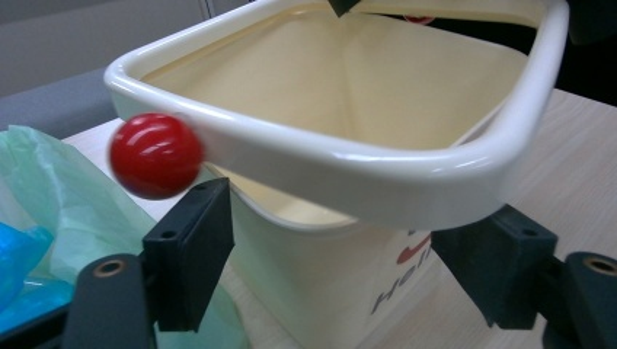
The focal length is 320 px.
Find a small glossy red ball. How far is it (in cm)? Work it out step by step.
Location: (156, 154)
Edges: (124, 186), (186, 125)
Apparent size = √((186 − 124)² + (186 − 125)²) = 87 px
Physical size ≈ 2.5 cm
Depth = focal length × physical size ÷ apparent size = 320 × 2.5 ÷ 87 = 9.2 cm
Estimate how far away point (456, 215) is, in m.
0.073
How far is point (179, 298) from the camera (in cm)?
7.0
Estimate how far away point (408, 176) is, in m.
0.067
